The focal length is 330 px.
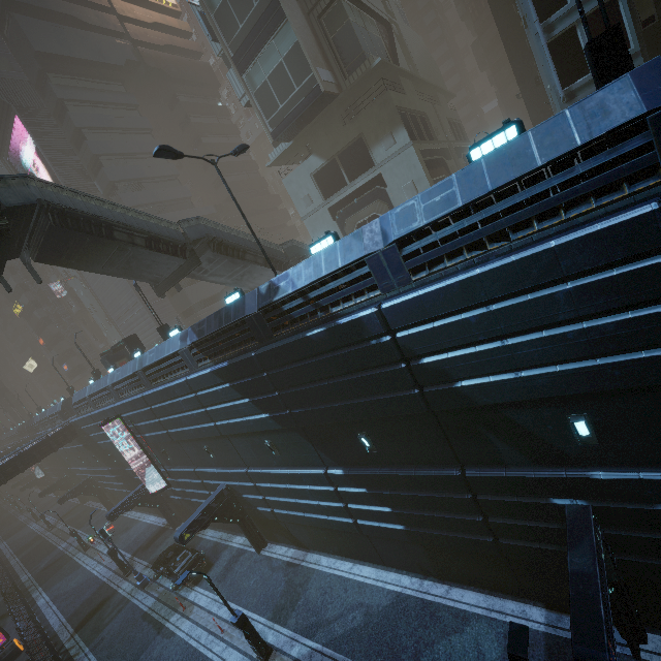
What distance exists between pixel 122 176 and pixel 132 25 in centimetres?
2288

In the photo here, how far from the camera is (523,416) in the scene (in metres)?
8.80

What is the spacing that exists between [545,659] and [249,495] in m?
14.6

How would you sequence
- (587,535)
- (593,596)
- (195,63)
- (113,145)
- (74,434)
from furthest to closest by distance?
(195,63) → (113,145) → (74,434) → (587,535) → (593,596)

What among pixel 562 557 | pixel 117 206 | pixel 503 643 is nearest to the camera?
pixel 562 557

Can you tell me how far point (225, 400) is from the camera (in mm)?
15781

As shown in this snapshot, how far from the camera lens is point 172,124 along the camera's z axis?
48438mm

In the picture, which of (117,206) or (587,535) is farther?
(117,206)

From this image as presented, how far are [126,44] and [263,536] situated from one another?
5588cm

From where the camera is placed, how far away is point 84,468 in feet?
130

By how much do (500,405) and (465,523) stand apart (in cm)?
513

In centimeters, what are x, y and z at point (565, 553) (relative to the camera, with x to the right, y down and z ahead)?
(696, 659, 979)

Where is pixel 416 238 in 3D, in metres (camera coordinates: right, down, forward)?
(2.22, -2.38, 8.51)

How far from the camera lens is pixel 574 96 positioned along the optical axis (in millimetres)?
15508

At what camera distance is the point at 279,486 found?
16.9m

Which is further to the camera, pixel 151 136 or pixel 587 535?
pixel 151 136

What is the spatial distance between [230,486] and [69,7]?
53.0m

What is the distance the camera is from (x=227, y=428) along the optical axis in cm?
1689

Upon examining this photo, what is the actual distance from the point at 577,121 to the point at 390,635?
681 inches

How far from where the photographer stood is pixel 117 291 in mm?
39438

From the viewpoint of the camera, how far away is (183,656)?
16562 millimetres

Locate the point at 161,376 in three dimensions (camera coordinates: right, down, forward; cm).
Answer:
(-989, 269, 1936)

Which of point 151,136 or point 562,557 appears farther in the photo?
point 151,136
